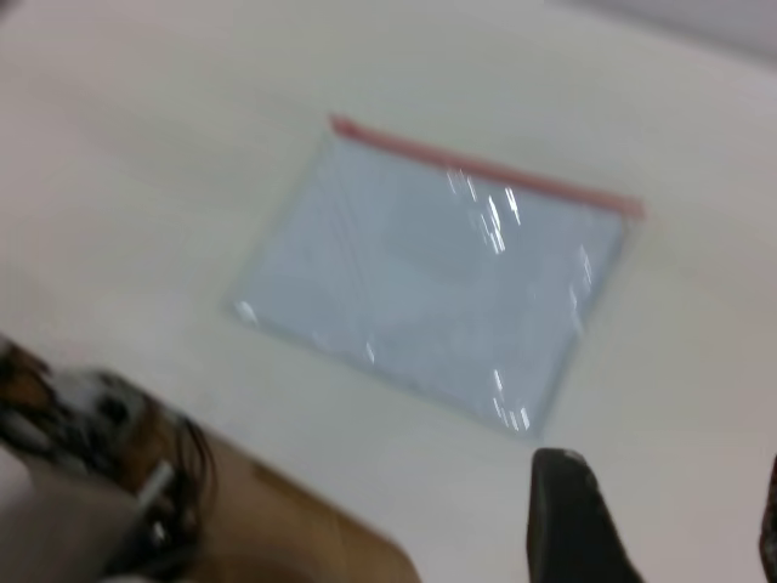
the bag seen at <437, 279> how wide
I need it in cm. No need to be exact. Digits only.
30
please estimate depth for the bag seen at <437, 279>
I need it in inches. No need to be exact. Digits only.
26
